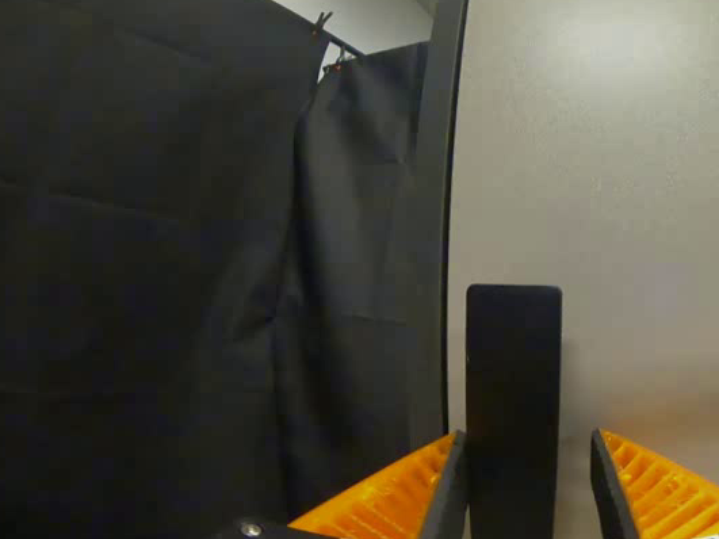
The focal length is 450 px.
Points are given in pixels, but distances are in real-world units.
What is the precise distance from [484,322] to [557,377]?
3.2cm

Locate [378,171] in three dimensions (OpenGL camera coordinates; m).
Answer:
(0.021, 0.148, -0.573)

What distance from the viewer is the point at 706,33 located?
11.4 centimetres

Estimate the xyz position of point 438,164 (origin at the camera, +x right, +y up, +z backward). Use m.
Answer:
(0.035, 0.056, -0.196)

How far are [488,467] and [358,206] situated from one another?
1.596 ft

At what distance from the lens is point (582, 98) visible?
150 mm

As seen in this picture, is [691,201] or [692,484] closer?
[692,484]

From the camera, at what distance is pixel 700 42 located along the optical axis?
11.6cm

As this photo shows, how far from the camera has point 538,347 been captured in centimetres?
13.0

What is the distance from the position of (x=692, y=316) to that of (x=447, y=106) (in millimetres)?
156

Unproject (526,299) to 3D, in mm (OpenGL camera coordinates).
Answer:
(53, -12, -132)

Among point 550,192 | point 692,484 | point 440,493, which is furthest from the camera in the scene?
point 550,192

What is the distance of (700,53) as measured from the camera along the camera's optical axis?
0.12 m

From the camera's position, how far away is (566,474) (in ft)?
0.49

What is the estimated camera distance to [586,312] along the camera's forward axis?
0.483ft

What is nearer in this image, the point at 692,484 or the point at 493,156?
the point at 692,484

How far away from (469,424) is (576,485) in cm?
6.8

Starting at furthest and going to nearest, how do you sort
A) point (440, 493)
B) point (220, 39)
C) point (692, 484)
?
1. point (220, 39)
2. point (440, 493)
3. point (692, 484)

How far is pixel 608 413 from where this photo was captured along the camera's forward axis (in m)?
0.14

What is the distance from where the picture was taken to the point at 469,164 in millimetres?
182

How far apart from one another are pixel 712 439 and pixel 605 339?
0.07m

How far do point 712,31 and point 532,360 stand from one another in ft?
0.58
